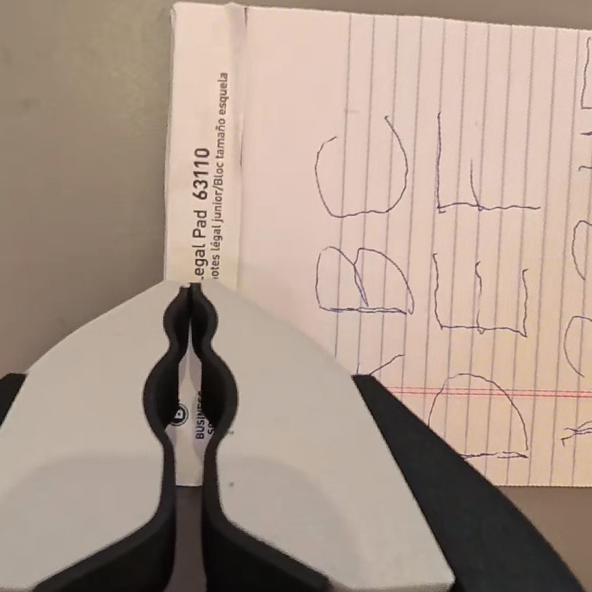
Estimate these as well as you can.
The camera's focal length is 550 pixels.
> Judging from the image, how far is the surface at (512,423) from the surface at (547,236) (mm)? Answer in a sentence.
As the crow flies, the surface at (512,423) to the surface at (547,236) is 55 millimetres.
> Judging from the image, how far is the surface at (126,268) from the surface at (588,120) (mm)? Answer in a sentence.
As the crow flies, the surface at (126,268) to the surface at (588,120) is 138 millimetres.
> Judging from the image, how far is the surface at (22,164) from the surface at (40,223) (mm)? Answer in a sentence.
As the crow flies, the surface at (22,164) to the surface at (40,223) is 16 millimetres.
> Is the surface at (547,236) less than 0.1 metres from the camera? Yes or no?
no
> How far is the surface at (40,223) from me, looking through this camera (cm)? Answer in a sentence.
The distance between the lens and the surface at (40,223) is 13.9 centimetres.
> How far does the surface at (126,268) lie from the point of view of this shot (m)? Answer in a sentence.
From the viewpoint of this photo, the surface at (126,268) is 0.145 metres away.
